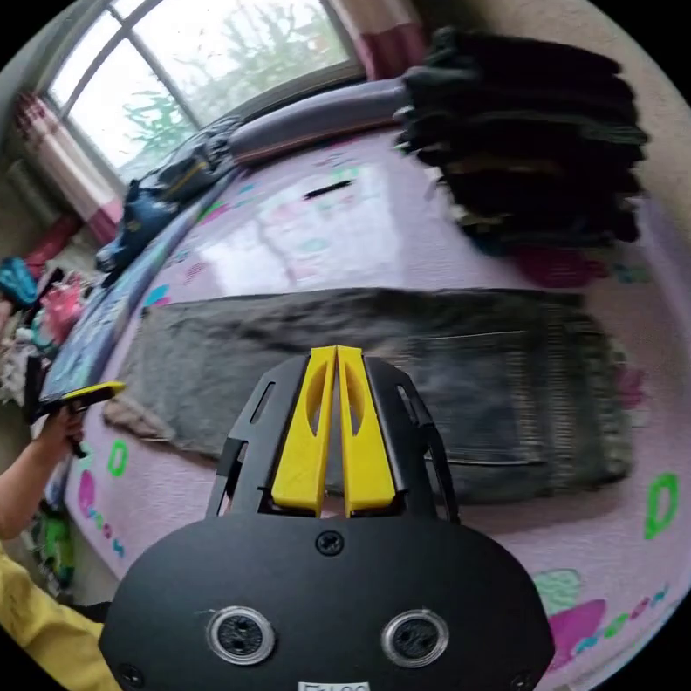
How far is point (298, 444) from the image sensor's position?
7.2 centimetres

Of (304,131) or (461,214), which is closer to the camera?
(461,214)

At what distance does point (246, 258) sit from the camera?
49.8 cm

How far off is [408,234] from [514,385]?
289 millimetres

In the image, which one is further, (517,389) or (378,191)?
(378,191)

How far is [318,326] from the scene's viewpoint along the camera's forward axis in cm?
30.6

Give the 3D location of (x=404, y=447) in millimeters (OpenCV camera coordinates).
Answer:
(19, 31, 72)

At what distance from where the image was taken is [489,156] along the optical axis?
0.643ft

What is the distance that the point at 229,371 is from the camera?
1.099 feet

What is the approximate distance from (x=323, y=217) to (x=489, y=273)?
0.353 m

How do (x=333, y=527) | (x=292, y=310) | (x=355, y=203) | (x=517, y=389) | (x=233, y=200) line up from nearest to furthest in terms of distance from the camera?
(x=333, y=527)
(x=517, y=389)
(x=292, y=310)
(x=355, y=203)
(x=233, y=200)

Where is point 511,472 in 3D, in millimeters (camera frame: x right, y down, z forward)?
(151, 111, 175)

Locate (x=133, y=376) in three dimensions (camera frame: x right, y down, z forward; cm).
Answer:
(-47.2, 6.7, 41.9)

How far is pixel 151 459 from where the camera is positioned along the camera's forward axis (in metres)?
0.318

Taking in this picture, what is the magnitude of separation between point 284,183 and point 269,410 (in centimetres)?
83.2

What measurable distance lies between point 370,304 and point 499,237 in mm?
225

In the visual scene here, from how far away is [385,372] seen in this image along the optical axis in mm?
102

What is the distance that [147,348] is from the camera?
0.450m

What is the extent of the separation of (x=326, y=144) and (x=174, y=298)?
0.858m

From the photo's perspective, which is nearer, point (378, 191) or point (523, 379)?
point (523, 379)

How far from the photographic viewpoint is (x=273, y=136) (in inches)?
31.76

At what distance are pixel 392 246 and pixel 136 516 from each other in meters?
0.643

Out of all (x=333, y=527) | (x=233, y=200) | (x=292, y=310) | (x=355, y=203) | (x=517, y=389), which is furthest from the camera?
(x=233, y=200)
